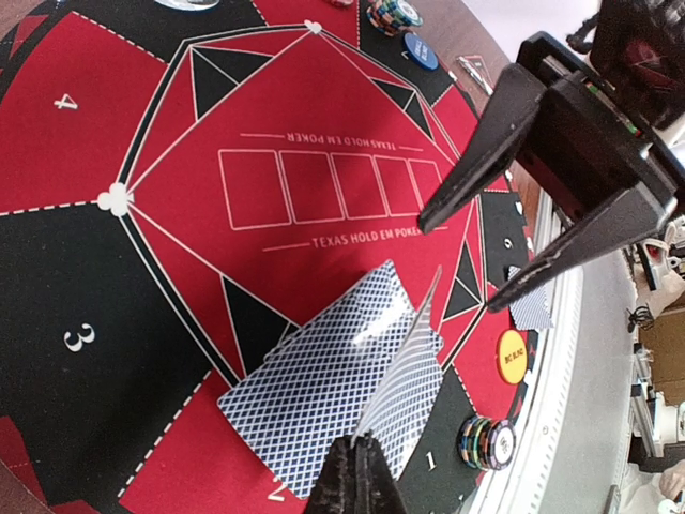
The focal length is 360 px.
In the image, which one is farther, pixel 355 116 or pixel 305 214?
pixel 355 116

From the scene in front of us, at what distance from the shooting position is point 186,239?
0.516 feet

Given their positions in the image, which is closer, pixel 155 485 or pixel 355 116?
pixel 155 485

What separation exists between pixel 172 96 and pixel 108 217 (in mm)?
77

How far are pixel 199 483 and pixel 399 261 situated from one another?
17.6 cm

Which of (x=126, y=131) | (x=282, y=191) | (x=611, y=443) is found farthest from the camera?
(x=611, y=443)

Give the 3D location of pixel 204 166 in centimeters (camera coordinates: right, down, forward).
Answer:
(-7.6, -5.2, 17.0)

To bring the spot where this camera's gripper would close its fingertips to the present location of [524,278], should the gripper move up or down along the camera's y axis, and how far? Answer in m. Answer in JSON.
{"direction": "up", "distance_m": 0.048}

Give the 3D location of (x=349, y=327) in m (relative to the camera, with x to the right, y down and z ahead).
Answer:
(-0.002, 0.029, 0.174)

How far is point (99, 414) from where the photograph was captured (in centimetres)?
11.5

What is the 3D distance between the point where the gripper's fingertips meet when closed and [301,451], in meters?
0.06

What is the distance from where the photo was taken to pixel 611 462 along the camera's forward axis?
0.46m

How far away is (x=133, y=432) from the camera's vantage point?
122 millimetres

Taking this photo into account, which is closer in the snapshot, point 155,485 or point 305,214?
point 155,485

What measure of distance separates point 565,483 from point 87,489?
1.527 ft

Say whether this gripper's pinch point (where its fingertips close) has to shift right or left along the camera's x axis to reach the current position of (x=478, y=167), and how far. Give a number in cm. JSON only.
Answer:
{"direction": "right", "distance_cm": 4.8}

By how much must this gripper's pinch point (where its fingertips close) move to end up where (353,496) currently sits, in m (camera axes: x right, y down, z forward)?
(-0.001, -0.004, -0.028)

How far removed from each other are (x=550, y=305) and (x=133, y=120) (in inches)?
16.57

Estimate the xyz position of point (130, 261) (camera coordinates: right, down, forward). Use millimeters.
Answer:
(-98, -3, 139)

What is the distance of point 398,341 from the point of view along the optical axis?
0.19m

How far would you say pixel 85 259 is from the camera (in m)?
0.13

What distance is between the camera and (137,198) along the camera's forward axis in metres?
0.15

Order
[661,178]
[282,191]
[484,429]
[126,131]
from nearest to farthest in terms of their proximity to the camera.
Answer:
[661,178] → [126,131] → [282,191] → [484,429]

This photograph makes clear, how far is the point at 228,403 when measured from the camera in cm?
13.3

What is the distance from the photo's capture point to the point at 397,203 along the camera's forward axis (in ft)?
0.82

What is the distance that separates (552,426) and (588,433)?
0.14 m

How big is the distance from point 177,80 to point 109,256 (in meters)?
0.11
